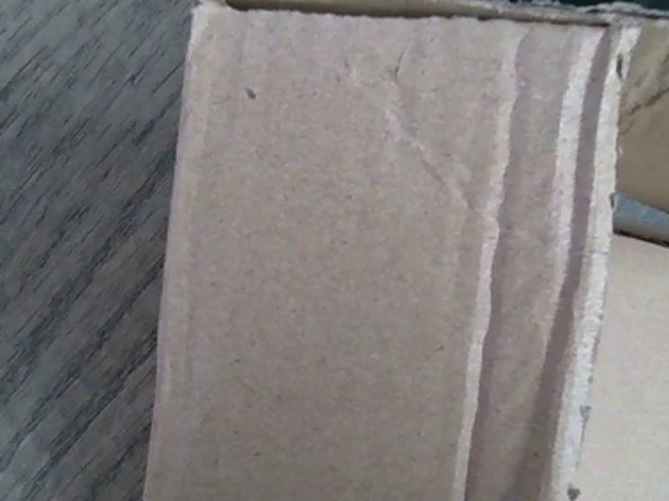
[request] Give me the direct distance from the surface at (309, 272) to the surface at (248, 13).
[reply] 0.028 meters
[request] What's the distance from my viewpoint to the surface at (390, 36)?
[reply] 0.076 meters
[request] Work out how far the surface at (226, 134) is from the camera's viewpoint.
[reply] 0.076 meters
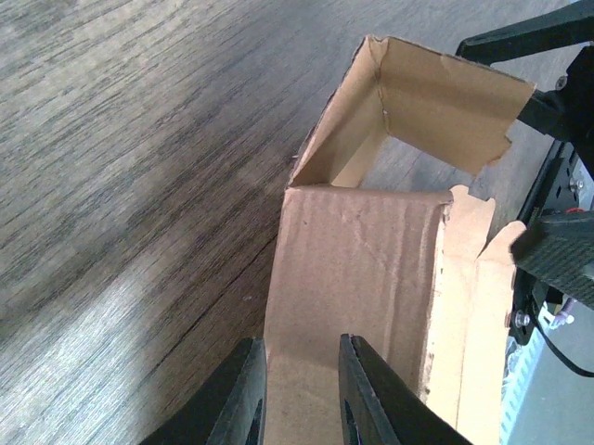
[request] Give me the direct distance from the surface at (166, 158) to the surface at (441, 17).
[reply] 0.226 meters
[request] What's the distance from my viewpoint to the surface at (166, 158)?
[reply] 0.141 meters
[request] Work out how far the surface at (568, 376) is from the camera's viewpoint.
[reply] 0.424 meters
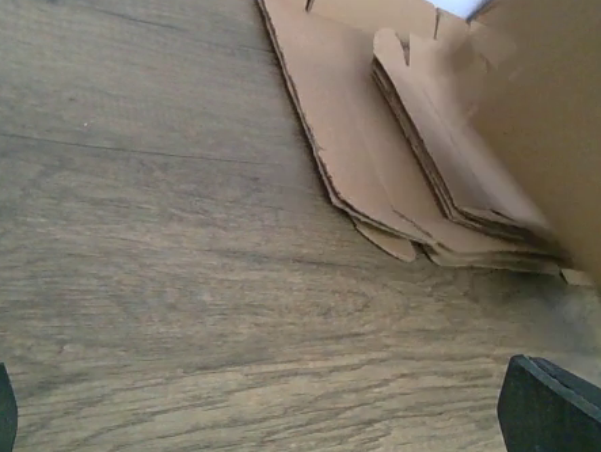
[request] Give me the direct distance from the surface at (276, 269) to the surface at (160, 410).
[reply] 0.111 meters
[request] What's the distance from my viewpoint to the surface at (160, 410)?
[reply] 0.232 meters
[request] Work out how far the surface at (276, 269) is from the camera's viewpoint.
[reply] 0.317 meters
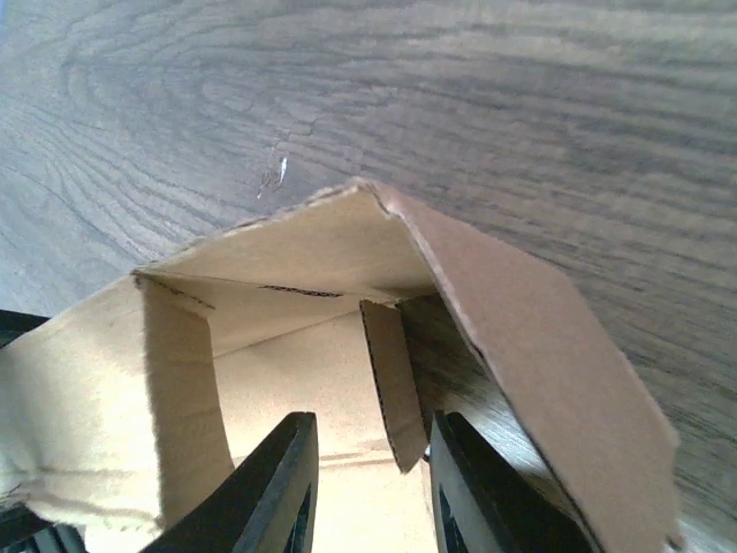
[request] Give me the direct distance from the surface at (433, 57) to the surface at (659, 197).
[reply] 0.087 meters
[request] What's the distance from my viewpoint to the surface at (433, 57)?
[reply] 0.155 meters
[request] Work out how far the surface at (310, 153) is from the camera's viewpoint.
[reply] 0.187 meters
